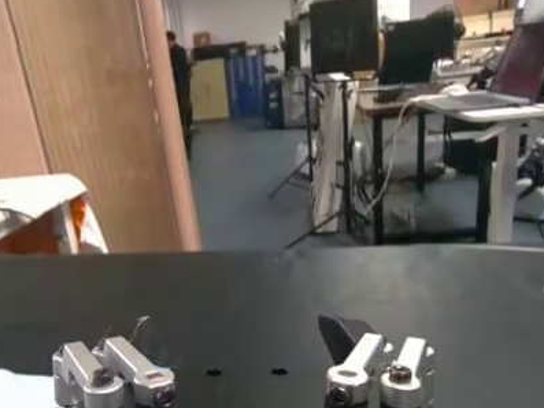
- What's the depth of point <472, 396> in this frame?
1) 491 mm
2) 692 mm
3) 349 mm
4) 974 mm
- 3
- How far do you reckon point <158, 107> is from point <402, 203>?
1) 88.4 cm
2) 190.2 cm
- 2
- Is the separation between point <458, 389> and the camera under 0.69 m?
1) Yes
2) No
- 1
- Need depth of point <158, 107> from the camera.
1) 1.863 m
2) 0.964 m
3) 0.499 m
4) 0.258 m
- 1
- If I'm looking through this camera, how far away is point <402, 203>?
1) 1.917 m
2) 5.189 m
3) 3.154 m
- 3
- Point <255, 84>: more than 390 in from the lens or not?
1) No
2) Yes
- 1
